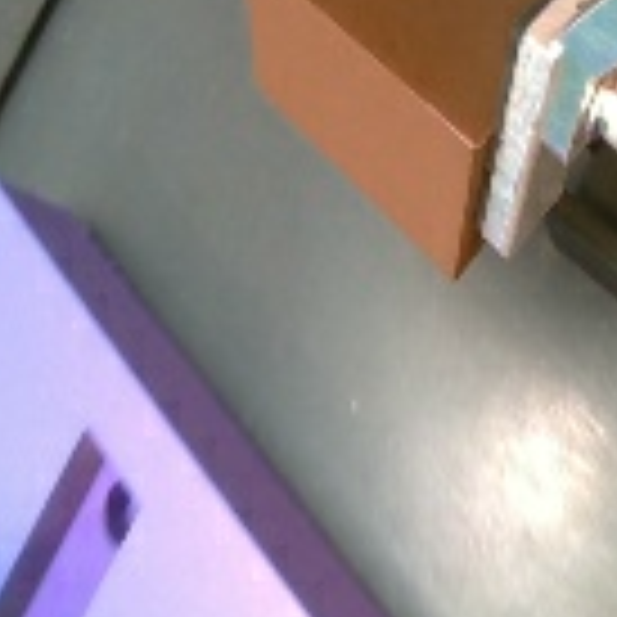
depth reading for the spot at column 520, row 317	26 cm
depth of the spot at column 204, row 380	31 cm
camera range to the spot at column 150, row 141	34 cm
